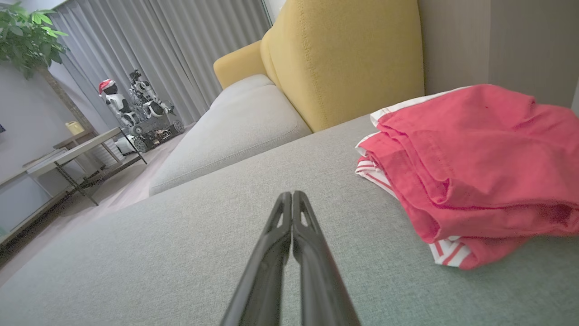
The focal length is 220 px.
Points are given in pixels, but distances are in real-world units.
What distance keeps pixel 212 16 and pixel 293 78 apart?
318.7 centimetres

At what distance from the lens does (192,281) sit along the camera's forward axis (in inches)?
9.18

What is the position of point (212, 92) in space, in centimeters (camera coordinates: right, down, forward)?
(-121.3, -139.7, 347.2)

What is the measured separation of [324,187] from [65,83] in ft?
14.23

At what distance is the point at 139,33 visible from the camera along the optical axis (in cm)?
298.5

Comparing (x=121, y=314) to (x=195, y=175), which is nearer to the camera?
(x=121, y=314)

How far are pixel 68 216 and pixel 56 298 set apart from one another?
90.82 inches

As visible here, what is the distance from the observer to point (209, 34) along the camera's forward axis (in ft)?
10.20

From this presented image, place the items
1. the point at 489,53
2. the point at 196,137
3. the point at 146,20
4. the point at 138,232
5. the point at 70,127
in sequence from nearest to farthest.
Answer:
the point at 138,232
the point at 489,53
the point at 196,137
the point at 70,127
the point at 146,20

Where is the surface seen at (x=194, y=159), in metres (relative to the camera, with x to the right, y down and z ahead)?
(-0.297, -0.068, 0.694)

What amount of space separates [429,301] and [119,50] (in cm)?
427.6

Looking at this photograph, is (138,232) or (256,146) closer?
(138,232)

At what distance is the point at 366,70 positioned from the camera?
53.4 cm

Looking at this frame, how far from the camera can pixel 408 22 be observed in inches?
19.63

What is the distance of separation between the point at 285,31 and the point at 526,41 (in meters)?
0.52

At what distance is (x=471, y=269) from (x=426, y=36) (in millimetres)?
598

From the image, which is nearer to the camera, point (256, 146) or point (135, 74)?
point (256, 146)

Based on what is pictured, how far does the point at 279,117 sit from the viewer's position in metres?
0.75

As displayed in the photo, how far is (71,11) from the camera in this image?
9.020 feet

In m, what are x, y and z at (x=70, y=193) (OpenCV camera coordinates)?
(-2.519, 0.138, 2.475)

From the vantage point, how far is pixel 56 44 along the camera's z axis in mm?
2391

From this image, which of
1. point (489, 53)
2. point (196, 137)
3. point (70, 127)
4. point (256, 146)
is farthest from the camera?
point (70, 127)

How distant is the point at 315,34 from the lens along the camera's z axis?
0.49 m
